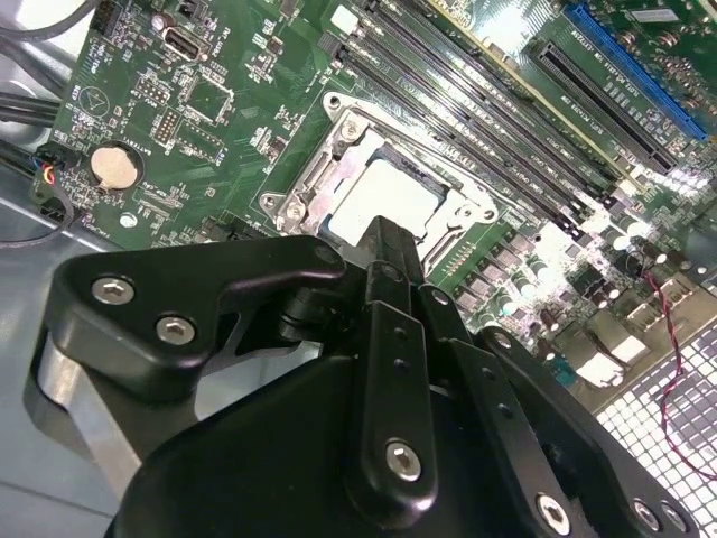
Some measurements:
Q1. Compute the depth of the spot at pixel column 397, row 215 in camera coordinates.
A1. The camera is separated from the spot at pixel column 397, row 215 by 21.6 centimeters.

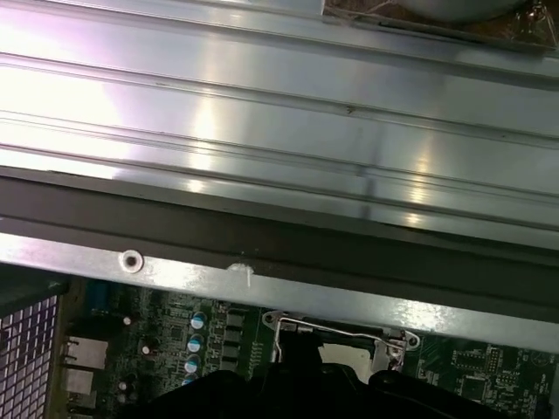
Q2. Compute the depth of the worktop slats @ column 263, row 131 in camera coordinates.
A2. The camera is separated from the worktop slats @ column 263, row 131 by 24.7 centimeters.

